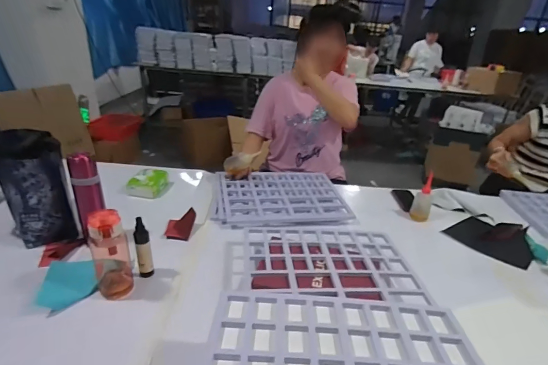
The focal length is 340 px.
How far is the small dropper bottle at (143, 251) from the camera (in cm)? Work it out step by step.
Edge pixels: (138, 216), (147, 277)
Actual size ≈ 14.4 cm
Size in pixels = sqrt((147 - 138)^2 + (277 - 216)^2) = 62 px
Distance = focal length * actual size / size in pixels = 340 * 14.4 / 62 = 79.0 cm
